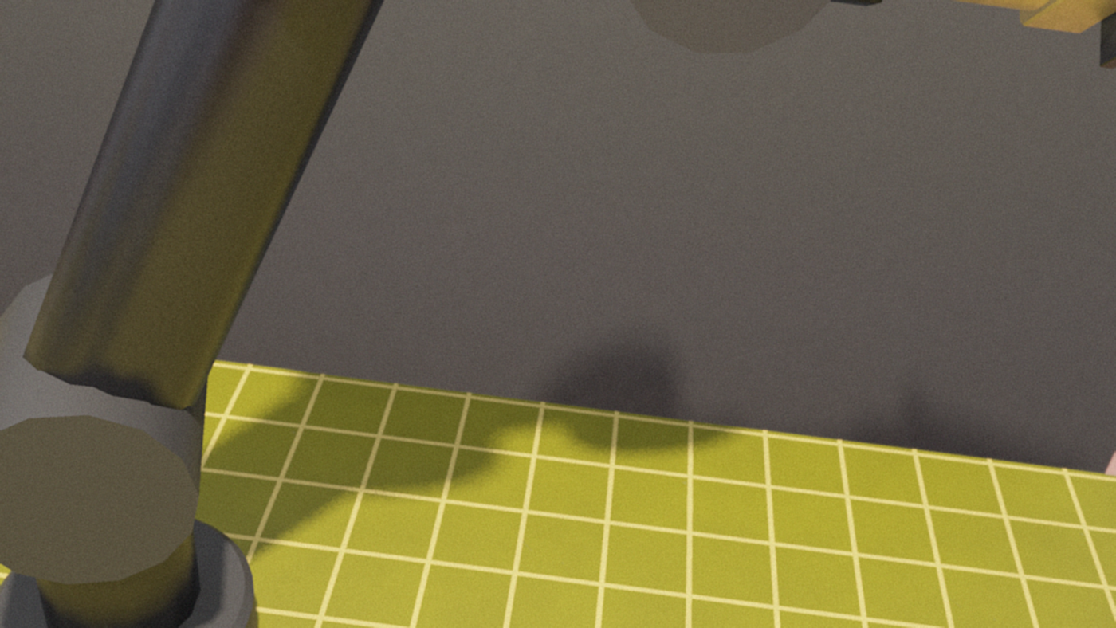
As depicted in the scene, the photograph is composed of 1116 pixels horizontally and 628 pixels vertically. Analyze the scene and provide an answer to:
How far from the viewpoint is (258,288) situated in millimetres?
955

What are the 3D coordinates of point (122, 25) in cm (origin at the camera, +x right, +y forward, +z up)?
(-29.5, 83.8, 19.6)

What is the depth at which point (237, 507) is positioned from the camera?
66.3 centimetres

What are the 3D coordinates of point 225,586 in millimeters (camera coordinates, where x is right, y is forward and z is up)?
(-154, 574, -126)

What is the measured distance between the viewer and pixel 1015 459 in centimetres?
98.1

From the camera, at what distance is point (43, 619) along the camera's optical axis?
0.550 m

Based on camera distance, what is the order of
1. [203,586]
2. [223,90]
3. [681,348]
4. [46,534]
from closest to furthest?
[223,90]
[46,534]
[203,586]
[681,348]

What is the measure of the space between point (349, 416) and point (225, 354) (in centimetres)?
30.4

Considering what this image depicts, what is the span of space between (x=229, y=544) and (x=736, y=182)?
43.9 cm

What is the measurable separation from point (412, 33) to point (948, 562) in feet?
1.542

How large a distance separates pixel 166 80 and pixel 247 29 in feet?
0.116

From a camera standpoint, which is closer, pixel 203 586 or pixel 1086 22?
pixel 1086 22

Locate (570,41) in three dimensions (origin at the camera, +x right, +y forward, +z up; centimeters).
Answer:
(0.8, 81.4, 18.0)

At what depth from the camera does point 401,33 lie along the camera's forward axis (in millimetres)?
822

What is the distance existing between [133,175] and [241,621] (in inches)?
9.31

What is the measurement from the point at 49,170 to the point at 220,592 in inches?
18.40

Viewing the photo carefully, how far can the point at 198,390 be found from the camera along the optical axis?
1.597ft

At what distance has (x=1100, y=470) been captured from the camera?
980 millimetres

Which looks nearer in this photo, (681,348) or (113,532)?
(113,532)

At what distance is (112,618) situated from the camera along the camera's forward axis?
0.525 meters

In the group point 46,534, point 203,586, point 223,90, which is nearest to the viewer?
point 223,90

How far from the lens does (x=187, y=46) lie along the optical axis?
39.1cm
